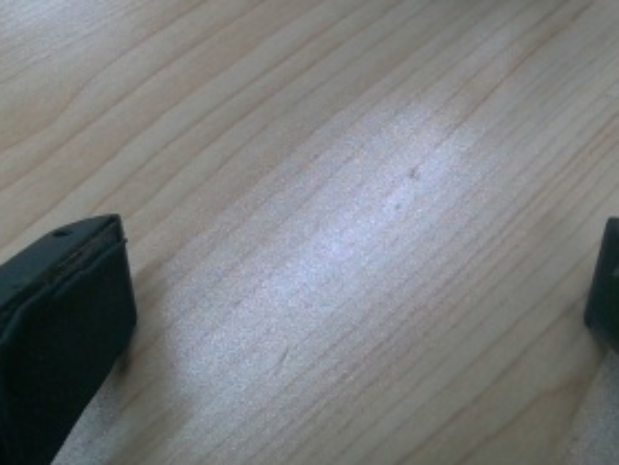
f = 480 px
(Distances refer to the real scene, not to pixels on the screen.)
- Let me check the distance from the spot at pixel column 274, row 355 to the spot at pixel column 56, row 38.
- 10.2 cm.
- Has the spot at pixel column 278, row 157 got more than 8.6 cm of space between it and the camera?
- Yes.
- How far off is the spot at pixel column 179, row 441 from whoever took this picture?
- 8.9 cm.
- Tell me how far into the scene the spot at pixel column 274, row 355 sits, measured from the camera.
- 9.5 cm.
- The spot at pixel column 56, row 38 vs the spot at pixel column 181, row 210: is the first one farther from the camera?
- Yes.
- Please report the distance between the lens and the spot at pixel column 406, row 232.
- 10.5 cm.
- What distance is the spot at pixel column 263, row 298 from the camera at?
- 9.9 cm.
